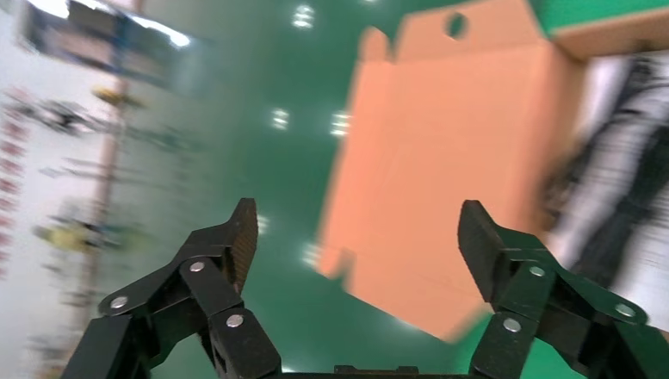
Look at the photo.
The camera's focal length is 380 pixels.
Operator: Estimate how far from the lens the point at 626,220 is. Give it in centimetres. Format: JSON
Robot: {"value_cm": 27.6}
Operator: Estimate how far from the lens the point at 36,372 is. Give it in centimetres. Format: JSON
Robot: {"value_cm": 402.2}
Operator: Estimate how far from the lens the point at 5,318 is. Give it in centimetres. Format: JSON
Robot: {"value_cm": 381.5}
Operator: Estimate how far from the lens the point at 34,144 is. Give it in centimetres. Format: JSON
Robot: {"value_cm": 373.1}
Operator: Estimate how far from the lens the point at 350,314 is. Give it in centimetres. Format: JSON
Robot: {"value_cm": 48.4}
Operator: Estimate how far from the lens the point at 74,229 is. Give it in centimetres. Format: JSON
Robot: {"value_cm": 403.0}
